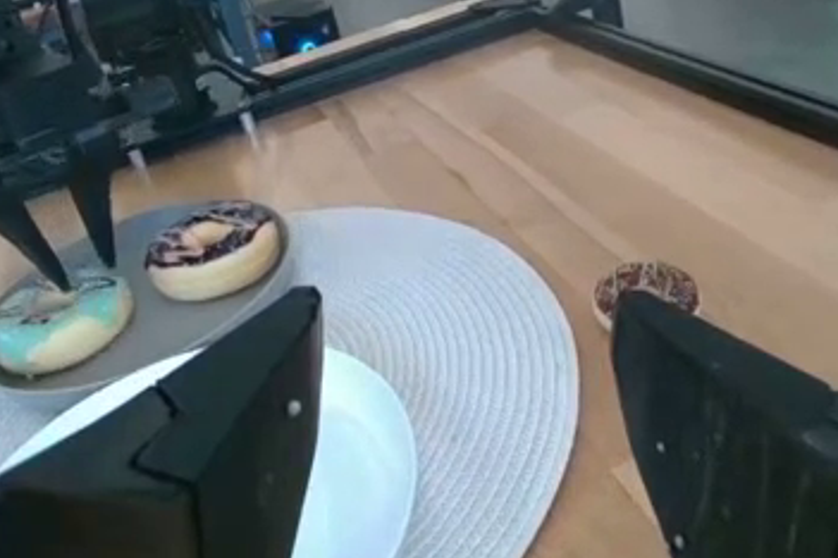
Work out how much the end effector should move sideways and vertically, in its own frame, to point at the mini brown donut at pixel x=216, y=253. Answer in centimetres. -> 11.9 centimetres left, then 13.1 centimetres down
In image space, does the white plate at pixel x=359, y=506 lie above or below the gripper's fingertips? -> below
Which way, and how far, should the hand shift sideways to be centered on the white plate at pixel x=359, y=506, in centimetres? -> 2.7 centimetres left
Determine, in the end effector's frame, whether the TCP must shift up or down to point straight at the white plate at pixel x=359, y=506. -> down
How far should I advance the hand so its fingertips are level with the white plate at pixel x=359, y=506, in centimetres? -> 14.1 centimetres
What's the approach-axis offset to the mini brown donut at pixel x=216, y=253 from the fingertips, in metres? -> 0.317 metres
